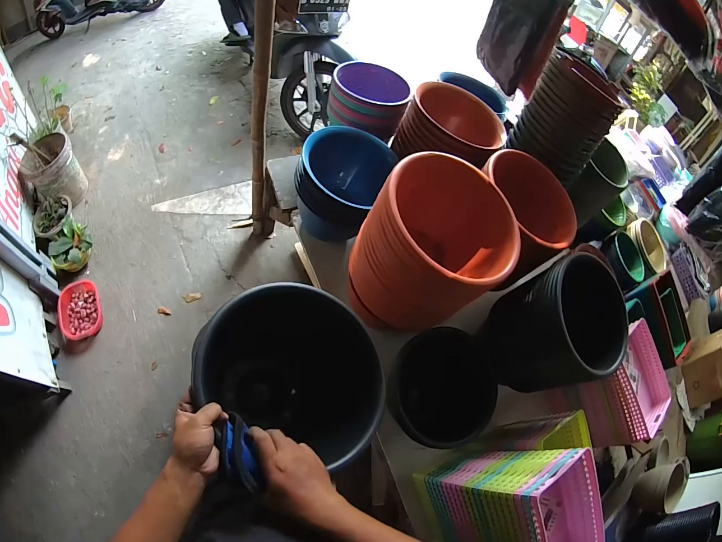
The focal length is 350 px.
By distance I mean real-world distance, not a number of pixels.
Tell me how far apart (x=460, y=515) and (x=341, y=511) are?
49.9 centimetres

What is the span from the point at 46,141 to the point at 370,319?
189.9cm

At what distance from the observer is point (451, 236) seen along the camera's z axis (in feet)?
2.653

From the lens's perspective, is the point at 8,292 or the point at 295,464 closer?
the point at 295,464

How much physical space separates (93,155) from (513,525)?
8.125ft

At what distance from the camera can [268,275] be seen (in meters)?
1.523

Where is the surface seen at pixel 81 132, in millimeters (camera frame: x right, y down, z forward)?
(-1768, -941, 1565)

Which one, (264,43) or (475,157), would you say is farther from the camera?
(475,157)

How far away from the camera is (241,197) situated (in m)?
1.656

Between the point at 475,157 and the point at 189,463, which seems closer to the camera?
the point at 189,463

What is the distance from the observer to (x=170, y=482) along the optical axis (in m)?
0.312

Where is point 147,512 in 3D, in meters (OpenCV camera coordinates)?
(-0.245, 0.297, 0.282)

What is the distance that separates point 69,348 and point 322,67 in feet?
6.061

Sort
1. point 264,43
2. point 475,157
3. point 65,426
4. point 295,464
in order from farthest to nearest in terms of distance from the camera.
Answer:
point 65,426 → point 475,157 → point 264,43 → point 295,464

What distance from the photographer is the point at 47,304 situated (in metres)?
1.077

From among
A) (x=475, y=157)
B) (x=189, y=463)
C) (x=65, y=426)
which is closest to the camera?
(x=189, y=463)

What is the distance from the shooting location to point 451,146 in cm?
87.5

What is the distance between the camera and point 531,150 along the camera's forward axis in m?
0.940

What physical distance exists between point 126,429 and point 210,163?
1.426 metres

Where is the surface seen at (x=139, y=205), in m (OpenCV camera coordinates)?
(-1.115, -0.346, 1.477)

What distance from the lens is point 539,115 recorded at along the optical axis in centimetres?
84.2

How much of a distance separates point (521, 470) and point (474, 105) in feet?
3.175

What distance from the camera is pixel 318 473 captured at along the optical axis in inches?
15.21
